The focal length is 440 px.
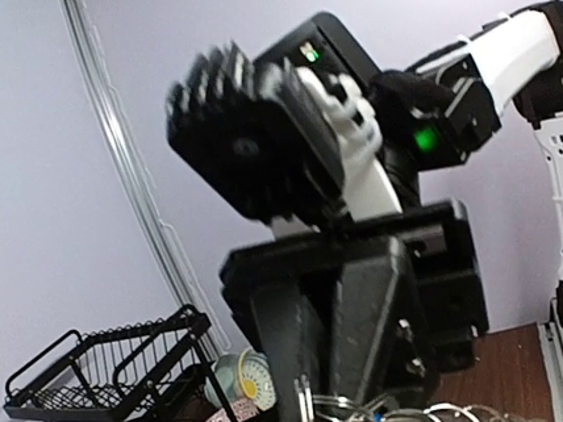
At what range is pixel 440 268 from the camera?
0.153 metres

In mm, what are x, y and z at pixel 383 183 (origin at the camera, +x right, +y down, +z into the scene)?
(36, -10, 155)

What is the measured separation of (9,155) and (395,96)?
28.35 inches

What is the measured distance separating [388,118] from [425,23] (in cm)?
47.4

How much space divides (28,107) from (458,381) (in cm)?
89.1

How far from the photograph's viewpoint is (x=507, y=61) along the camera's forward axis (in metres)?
0.297

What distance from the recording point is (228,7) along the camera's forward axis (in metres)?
0.738

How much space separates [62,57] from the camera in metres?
0.845

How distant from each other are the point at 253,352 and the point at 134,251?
35.0cm

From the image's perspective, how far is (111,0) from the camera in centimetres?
83.1

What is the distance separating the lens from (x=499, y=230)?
64.1 cm

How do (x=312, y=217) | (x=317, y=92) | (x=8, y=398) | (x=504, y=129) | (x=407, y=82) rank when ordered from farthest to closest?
(x=504, y=129), (x=8, y=398), (x=407, y=82), (x=312, y=217), (x=317, y=92)

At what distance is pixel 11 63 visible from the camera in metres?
0.721

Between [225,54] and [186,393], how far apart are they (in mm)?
835

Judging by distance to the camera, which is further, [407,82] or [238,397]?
[238,397]

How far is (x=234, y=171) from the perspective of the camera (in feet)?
0.397

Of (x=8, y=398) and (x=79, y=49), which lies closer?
(x=8, y=398)

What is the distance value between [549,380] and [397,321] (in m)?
0.526

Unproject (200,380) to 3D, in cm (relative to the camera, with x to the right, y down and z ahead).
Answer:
(-16.8, 34.4, 84.9)

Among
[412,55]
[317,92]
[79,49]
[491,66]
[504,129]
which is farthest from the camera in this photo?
[79,49]

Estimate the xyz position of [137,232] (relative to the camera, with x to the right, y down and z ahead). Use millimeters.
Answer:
(-312, 45, 925)

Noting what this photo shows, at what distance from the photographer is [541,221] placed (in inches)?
23.99

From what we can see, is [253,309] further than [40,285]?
No
